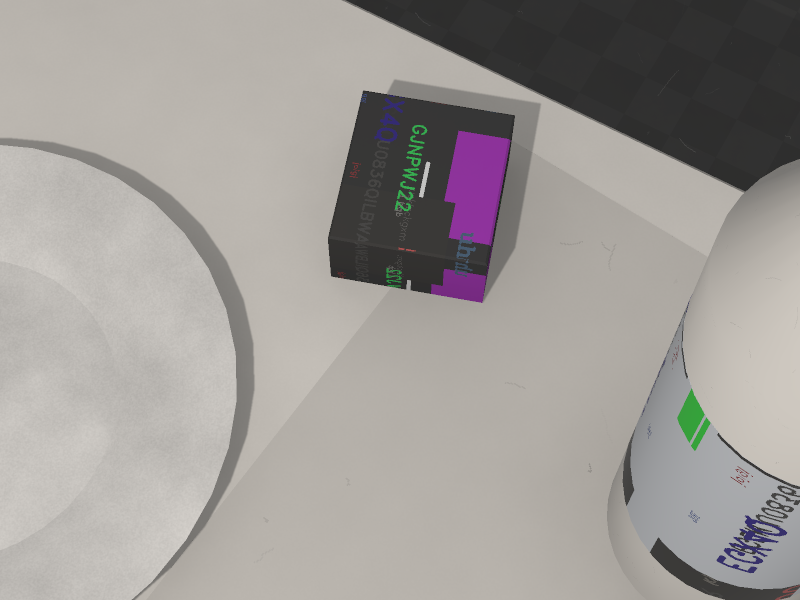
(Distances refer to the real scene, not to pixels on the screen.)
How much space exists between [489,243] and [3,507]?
0.628 ft

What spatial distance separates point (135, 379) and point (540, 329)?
147 mm

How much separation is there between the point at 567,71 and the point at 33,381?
37.20 inches

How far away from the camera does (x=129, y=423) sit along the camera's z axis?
0.525 metres

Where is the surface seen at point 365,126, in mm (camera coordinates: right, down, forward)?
(-13, -63, 547)

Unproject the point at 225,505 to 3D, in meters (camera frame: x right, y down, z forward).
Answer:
(-0.061, 0.071, 0.520)

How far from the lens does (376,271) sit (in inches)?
21.45

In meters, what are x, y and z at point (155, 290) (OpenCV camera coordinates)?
(-0.088, -0.003, 0.542)

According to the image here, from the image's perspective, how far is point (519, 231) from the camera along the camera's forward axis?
565mm

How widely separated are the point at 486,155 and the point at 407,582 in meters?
0.155

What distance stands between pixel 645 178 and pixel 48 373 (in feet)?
0.772

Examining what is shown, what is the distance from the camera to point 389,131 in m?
0.546

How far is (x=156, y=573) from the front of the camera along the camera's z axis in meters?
0.495

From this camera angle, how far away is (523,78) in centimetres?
139.8

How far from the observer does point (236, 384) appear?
53.9 cm

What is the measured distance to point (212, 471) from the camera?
510 mm

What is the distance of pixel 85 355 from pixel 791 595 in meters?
0.256

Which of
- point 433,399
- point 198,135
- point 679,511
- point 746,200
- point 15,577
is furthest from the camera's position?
point 198,135

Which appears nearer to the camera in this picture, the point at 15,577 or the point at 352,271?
the point at 15,577

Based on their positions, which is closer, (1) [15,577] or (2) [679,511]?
(2) [679,511]

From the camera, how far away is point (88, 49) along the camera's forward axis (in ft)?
1.967

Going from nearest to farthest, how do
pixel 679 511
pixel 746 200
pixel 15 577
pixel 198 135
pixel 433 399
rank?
pixel 746 200 → pixel 679 511 → pixel 15 577 → pixel 433 399 → pixel 198 135

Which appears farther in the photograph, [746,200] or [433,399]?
[433,399]
